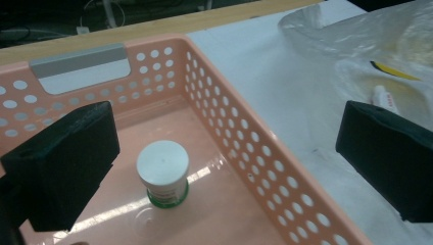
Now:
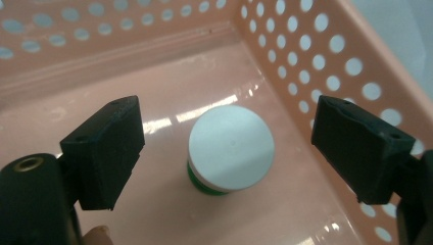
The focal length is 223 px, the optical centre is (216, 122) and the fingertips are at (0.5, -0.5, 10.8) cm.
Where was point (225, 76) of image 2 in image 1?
[176, 129]
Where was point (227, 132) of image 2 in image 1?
[160, 154]
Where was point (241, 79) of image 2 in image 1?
[188, 130]
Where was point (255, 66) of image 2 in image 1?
[198, 122]
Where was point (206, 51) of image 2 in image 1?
[164, 114]
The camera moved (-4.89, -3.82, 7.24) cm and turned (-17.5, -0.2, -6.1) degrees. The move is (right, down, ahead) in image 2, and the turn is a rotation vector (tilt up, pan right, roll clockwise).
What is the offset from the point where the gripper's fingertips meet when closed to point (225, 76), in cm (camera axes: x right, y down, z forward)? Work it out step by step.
In image 1: (176, 129)
Lens distortion: small
With the camera's turn undone = (176, 129) rotated by (17.5, 0.2, 6.1) degrees = (178, 55)
Shift in x = 178 − 225 = -47 px
Pixels from centre = 178 − 216 = -38 px
Depth = (focal length × move right − pixels from centre × move ahead) ÷ shift = (223 × (-4.89) − (-38) × 7.24) ÷ (-47) = (-1090.47 − (-275.12)) ÷ (-47) = -815.35 ÷ (-47) = 17.3 cm
Right of the camera = (x − centre x) × depth ÷ focal length = (225 − 216) × 17.3 ÷ 223 = 0.7 cm
Down from the camera = (y − centre y) × depth ÷ focal length = (76 − 122) × 17.3 ÷ 223 = -3.6 cm
From the fingertips = (right, down, depth) − fingertips = (0.7, -3.6, 17.3) − (0.5, -0.5, 10.8) = (0.2, -3.1, 6.5) cm
Is that point where the fingertips would close? no
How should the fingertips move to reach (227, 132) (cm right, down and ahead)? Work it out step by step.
In image 1: (160, 154)
Lens distortion: small
With the camera's turn undone = (160, 154) rotated by (17.5, 0.2, 6.1) degrees = (161, 79)
Shift in x = 161 − 227 = -66 px
Pixels from centre = 161 − 216 = -55 px
Depth = (focal length × move right − pixels from centre × move ahead) ÷ shift = (223 × (-4.89) − (-55) × 7.24) ÷ (-66) = (-1090.47 − (-398.2)) ÷ (-66) = -692.27 ÷ (-66) = 10.5 cm
Right of the camera = (x − centre x) × depth ÷ focal length = (227 − 216) × 10.5 ÷ 223 = 0.5 cm
Down from the camera = (y − centre y) × depth ÷ focal length = (132 − 122) × 10.5 ÷ 223 = 0.5 cm
From the fingertips = (right, down, depth) − fingertips = (0.5, 0.5, 10.5) − (0.5, -0.5, 10.8) = (0.0, 1.0, -0.3) cm
Is that point where the fingertips would close? yes
